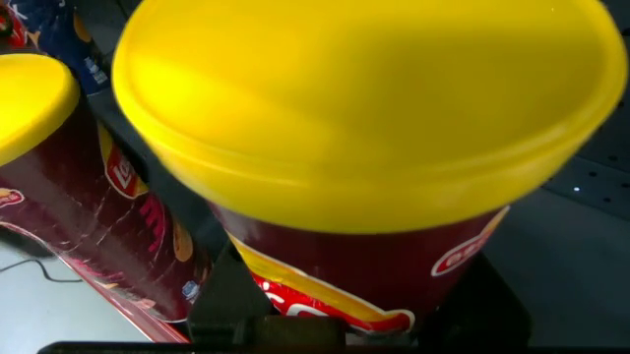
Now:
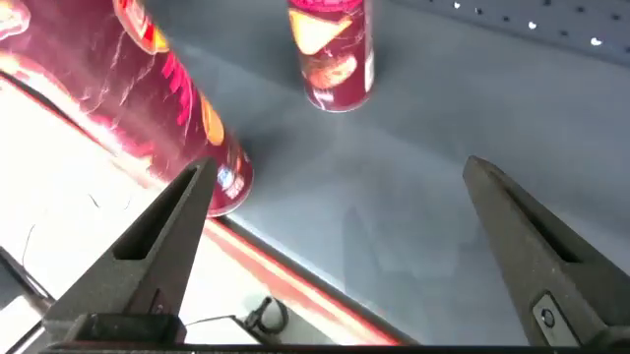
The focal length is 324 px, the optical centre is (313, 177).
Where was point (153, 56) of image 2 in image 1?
[133, 201]
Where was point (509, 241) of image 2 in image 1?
on the gripper
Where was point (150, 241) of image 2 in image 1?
on the gripper
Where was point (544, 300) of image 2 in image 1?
on the gripper
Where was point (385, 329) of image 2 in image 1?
out of view
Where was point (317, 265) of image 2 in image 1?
out of view
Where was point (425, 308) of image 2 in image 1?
out of view
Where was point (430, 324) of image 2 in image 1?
out of view
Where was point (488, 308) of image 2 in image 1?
out of view
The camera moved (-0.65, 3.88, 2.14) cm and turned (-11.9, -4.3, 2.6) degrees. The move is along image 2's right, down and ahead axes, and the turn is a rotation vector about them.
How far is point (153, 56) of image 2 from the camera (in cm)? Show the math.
Same point in image 1: (133, 201)
Lens distortion: small
Without the rotation = (133, 201) rotated by (11.9, 4.3, -2.6) degrees = (163, 141)
Parallax in y = 141 - 56 = 85 px
Pixels from centre = 141 - 177 = -36 px
Depth = (focal length * move down - pixels from centre * move ahead) / parallax = (324 * 3.88 - (-36) * 2.14) / 85 = (1257.12 - (-77.04)) / 85 = 1334.16 / 85 = 15.7 cm
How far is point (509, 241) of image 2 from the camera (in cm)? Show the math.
Same point in image 1: it moves with the camera, so can't triangulate
Depth ~ 9.1 cm
